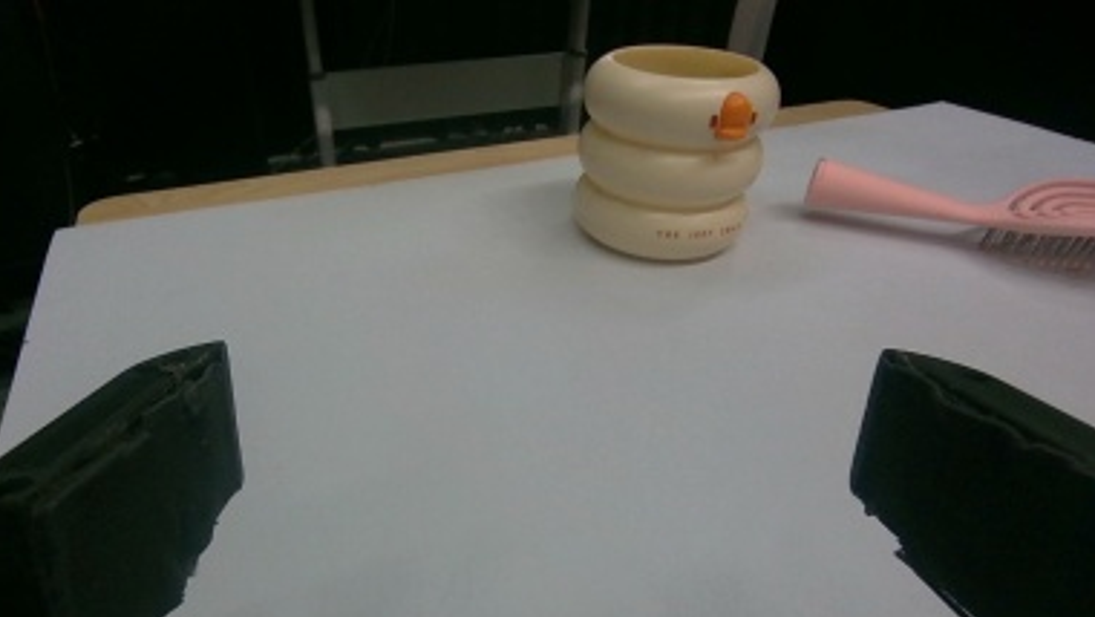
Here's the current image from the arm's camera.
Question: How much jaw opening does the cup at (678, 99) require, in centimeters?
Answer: I'd put it at 10 cm.

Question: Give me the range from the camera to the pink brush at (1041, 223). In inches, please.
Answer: 14 in from the camera.

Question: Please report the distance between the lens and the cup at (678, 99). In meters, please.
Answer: Maybe 0.31 m.

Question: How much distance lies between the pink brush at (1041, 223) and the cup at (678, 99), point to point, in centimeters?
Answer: My estimate is 23 cm.

